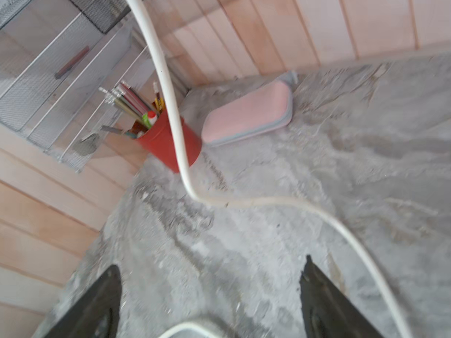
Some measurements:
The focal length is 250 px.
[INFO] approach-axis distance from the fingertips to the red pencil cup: 34.1 cm
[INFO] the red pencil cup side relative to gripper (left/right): left
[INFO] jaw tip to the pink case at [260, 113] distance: 32.5 cm
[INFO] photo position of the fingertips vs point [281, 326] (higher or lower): higher
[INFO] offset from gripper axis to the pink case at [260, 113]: right: 7.3 cm, down: 5.5 cm
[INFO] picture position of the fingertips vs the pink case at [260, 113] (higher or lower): lower
